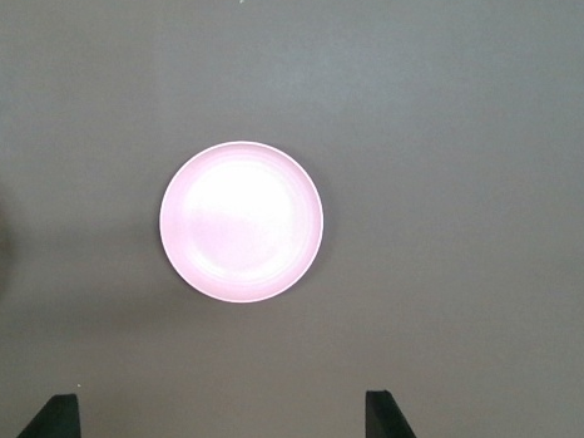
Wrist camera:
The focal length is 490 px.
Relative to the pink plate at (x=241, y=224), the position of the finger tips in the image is lower.
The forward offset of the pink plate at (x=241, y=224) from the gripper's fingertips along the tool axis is 441 mm.
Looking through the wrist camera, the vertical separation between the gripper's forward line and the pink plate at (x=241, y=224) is 9 mm up.
